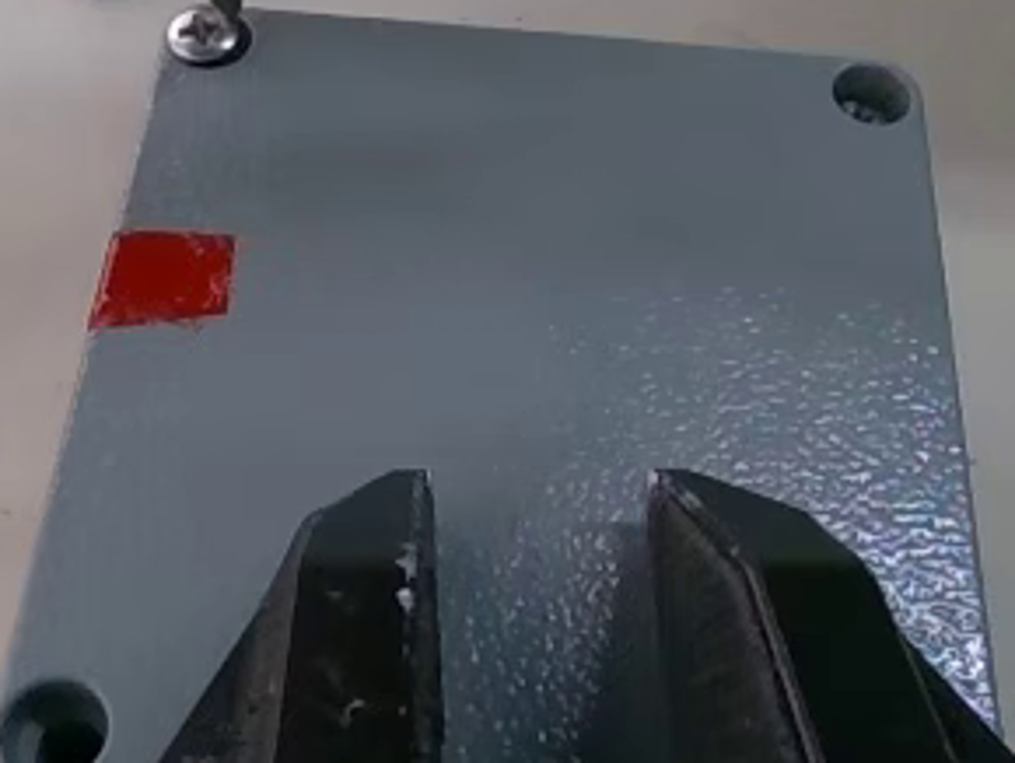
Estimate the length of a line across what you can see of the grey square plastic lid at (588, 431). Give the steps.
Real size: about 7.0 cm
Edge pixels: (69, 434), (962, 429)
Size in the image = sqrt((962 - 69)^2 + (434 - 429)^2) = 893 px
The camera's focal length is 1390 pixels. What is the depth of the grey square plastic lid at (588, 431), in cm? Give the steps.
Distance = focal length * real size / size in the image = 1390 * 7.0 / 893 = 10.9 cm
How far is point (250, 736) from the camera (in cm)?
6.9
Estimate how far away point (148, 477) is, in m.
0.106
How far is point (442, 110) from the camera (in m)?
0.125
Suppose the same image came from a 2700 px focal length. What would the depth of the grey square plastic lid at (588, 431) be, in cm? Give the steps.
Distance = focal length * real size / size in the image = 2700 * 7.0 / 893 = 21.2 cm
